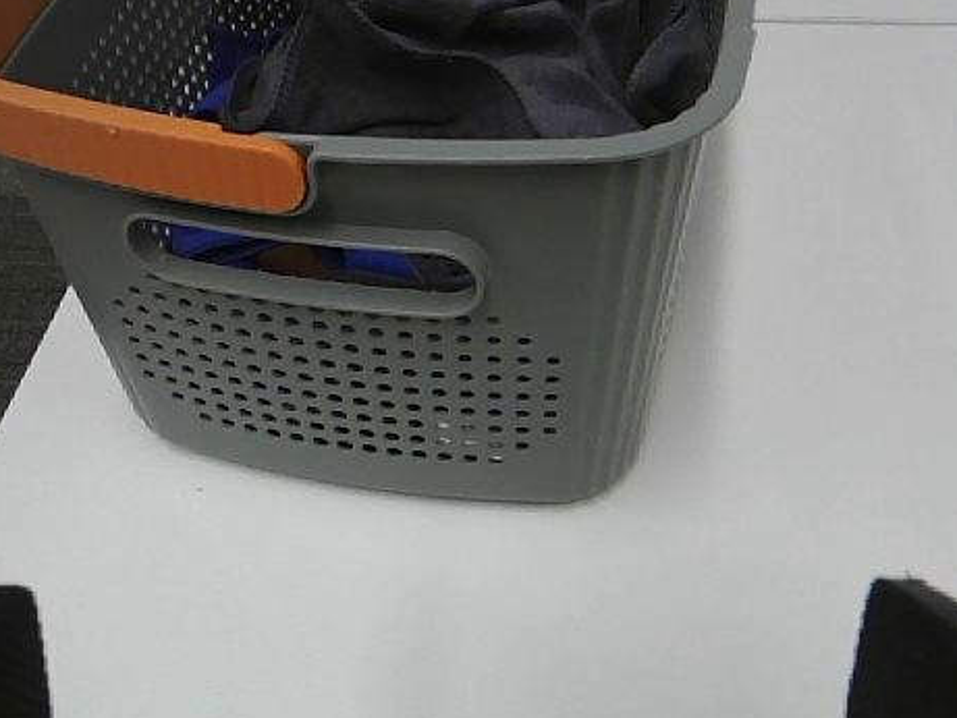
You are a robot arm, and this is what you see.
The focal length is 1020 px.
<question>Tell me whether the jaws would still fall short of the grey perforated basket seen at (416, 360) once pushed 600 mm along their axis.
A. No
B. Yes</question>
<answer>A</answer>
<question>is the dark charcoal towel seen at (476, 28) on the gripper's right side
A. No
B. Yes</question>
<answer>B</answer>
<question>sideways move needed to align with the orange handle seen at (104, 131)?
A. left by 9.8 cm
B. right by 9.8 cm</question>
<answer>A</answer>
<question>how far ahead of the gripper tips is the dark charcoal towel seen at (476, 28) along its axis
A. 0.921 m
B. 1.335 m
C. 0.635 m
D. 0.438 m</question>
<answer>D</answer>
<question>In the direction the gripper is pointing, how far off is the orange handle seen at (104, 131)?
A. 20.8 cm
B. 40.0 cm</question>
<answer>A</answer>
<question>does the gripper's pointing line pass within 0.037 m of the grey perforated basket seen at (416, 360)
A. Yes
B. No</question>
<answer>B</answer>
